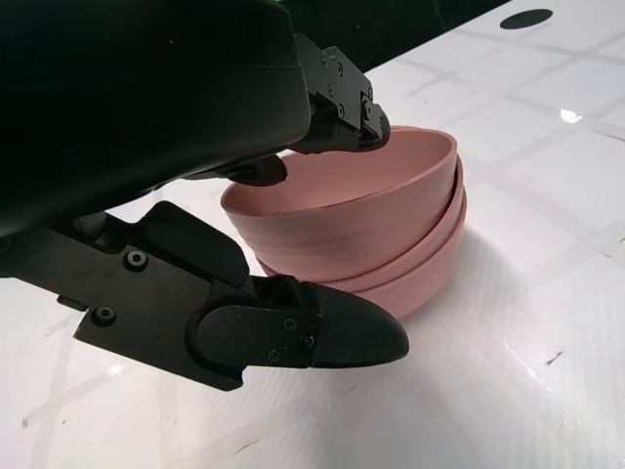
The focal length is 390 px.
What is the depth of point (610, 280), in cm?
19.8
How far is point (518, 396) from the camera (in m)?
0.172
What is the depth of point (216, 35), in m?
0.065
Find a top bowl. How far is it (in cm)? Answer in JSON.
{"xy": [348, 212], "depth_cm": 14.0}
